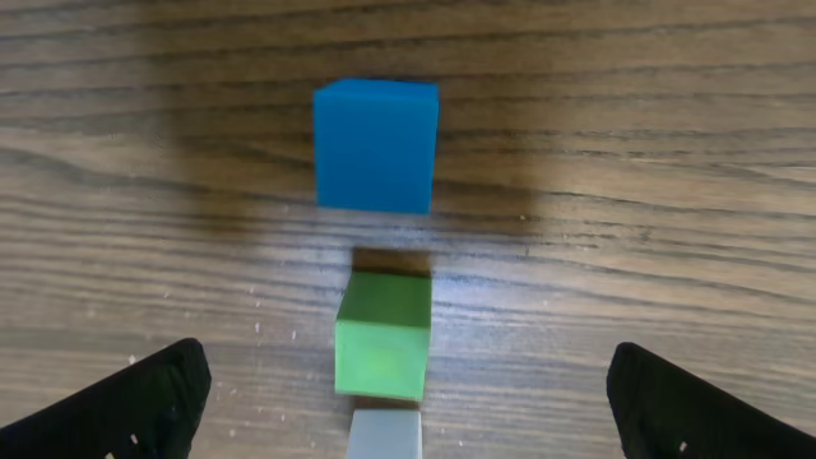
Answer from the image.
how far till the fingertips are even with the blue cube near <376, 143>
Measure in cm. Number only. 1.6
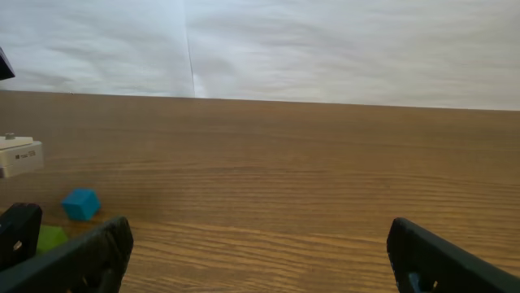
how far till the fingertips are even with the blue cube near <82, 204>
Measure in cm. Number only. 17.1
